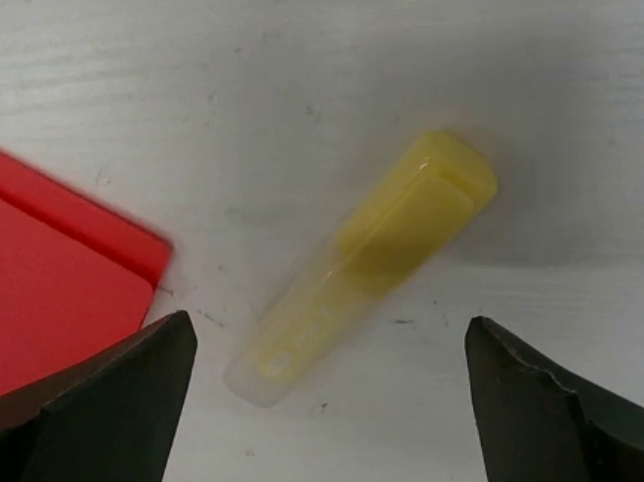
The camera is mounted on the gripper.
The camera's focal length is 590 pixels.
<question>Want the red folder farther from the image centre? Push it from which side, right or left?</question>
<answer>Right.</answer>
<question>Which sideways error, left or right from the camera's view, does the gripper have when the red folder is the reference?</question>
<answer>Right.</answer>
